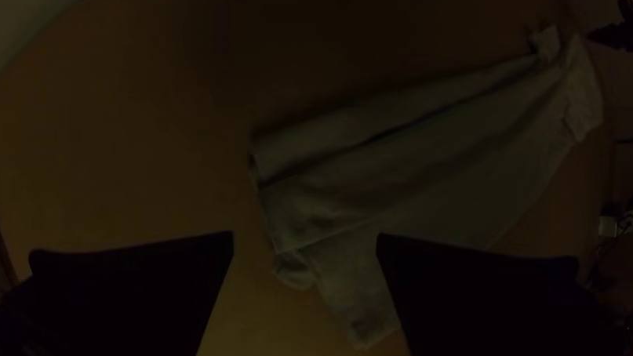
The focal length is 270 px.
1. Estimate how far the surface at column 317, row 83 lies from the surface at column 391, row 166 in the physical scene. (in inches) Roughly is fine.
Approximately 3 in.
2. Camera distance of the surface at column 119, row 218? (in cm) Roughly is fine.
Looks like 16 cm.
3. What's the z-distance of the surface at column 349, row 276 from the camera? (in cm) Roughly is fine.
The depth is 20 cm.
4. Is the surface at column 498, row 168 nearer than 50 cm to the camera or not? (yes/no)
Yes.
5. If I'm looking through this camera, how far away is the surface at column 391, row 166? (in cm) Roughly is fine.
20 cm.
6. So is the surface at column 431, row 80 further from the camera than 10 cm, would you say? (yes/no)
Yes.
